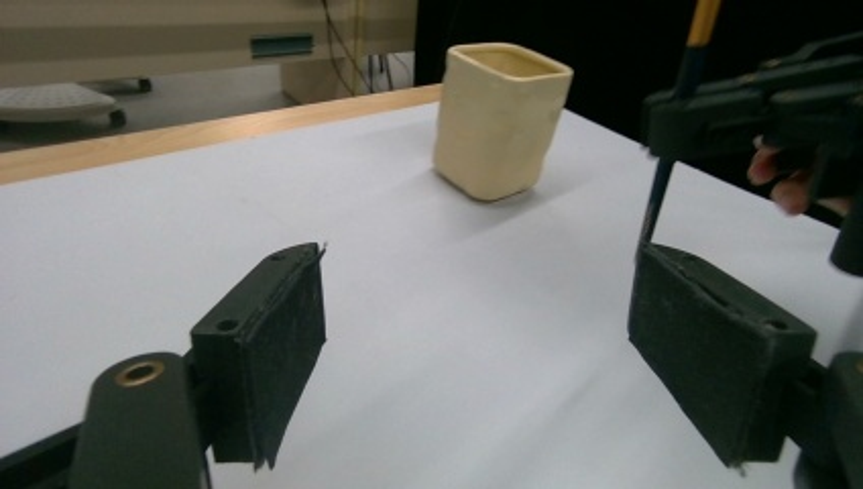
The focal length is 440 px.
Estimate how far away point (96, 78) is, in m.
1.17
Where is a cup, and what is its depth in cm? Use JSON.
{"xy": [505, 90], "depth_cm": 31.5}
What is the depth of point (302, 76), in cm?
188.2
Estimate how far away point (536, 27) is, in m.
1.17
